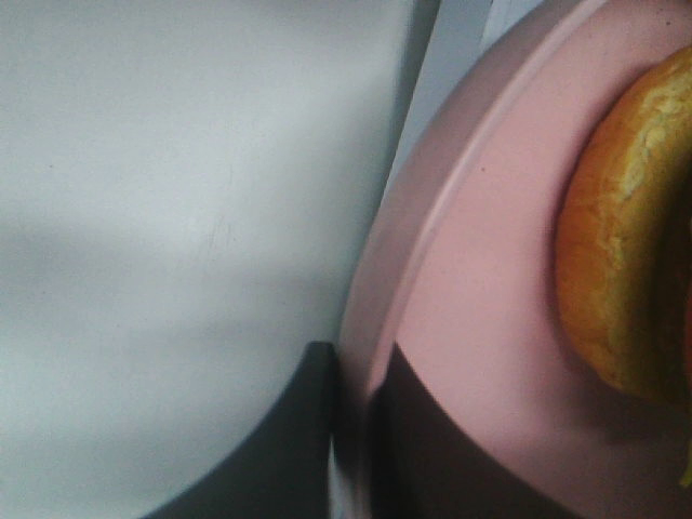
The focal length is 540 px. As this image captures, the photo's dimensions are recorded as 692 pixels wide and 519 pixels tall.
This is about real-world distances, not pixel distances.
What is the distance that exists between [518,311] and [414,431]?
0.068 meters

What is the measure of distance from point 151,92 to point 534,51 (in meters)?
0.123

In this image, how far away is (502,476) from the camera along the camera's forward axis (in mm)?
70

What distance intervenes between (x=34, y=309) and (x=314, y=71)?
0.398ft

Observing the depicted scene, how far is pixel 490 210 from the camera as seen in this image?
0.127 meters

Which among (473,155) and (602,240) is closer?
(473,155)

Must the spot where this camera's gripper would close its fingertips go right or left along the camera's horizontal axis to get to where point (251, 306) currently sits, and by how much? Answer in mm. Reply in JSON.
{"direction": "left", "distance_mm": 36}

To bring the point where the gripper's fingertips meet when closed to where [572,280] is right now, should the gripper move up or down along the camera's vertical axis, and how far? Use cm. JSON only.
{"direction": "up", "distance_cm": 2.1}

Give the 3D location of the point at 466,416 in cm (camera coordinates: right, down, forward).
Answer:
(3.0, 4.5, 13.7)

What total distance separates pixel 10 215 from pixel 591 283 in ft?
0.515

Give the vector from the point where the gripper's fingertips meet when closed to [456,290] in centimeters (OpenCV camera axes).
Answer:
(2.6, -1.9, 0.7)

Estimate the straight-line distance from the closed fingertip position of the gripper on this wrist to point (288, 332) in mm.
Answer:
96

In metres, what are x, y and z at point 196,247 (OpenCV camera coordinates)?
(-0.052, 0.003, 0.186)

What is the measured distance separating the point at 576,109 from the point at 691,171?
0.031 metres

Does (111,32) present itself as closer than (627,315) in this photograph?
No

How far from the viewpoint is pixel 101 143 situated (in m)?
0.163

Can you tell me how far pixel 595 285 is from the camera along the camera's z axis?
0.133 m

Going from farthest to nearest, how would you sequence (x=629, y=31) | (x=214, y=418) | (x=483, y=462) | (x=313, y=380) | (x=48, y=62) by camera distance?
(x=214, y=418)
(x=48, y=62)
(x=629, y=31)
(x=313, y=380)
(x=483, y=462)

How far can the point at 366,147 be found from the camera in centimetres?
21.9

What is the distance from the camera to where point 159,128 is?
0.564ft

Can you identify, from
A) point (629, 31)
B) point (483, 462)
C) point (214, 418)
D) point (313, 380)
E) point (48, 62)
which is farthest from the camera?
point (214, 418)

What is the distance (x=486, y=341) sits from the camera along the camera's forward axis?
0.136 m

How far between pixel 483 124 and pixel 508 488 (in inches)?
2.06

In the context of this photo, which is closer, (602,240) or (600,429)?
(602,240)

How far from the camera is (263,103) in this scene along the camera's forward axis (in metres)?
0.190

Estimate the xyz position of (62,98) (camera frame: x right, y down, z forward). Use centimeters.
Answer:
(-8.1, -4.0, 15.5)

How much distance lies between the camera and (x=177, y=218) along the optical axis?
0.181 metres
